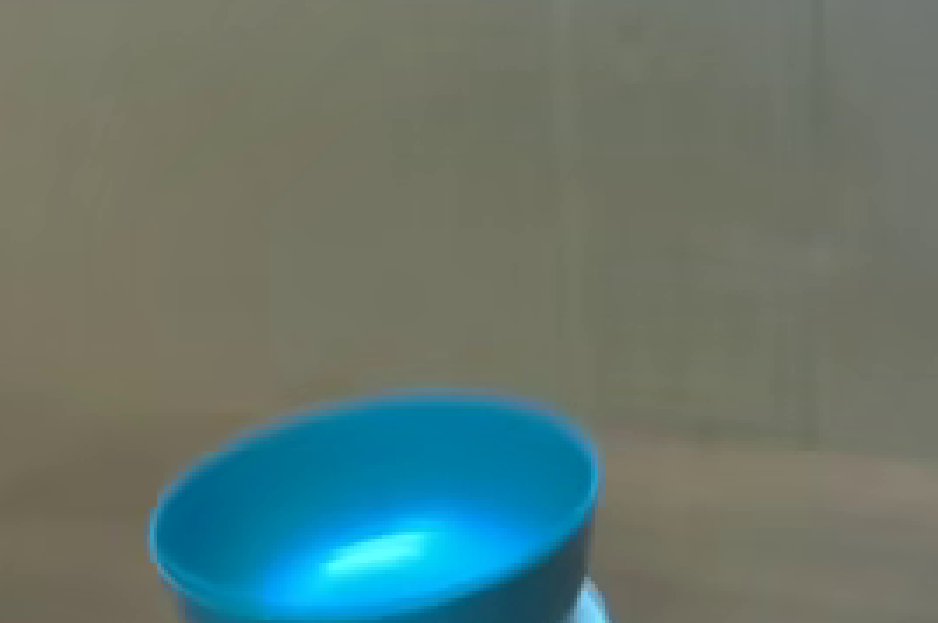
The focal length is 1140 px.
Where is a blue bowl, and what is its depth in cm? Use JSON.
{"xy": [369, 544], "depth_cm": 48.9}
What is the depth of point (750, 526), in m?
0.56
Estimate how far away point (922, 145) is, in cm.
55.0
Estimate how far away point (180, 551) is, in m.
0.43
